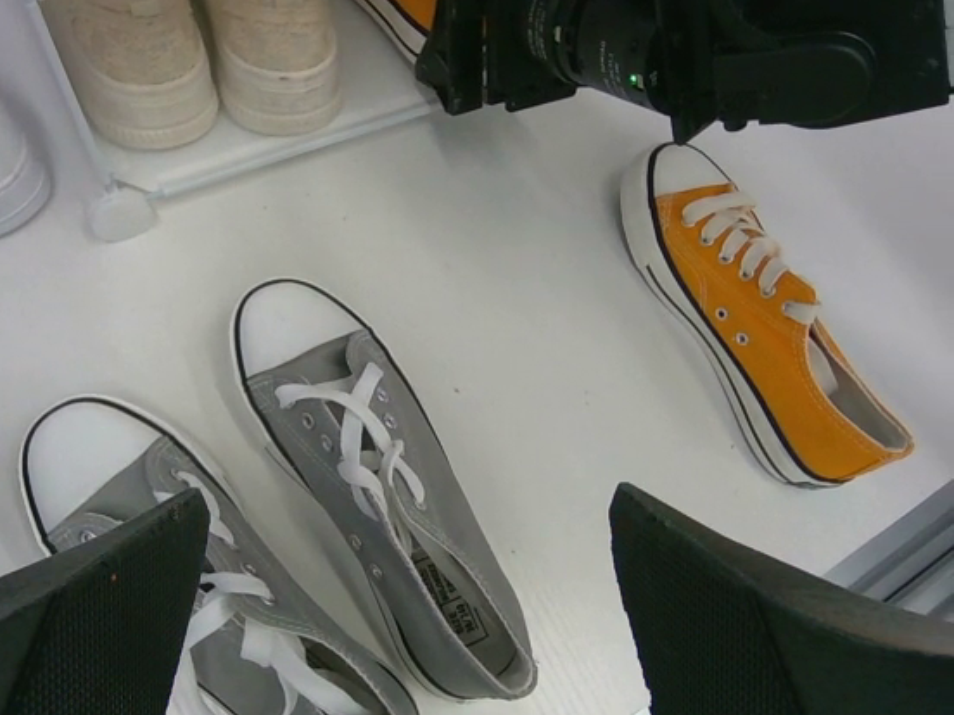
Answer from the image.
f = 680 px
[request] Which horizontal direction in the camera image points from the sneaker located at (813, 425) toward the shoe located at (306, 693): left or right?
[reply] left
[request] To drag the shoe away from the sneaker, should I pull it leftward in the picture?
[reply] yes
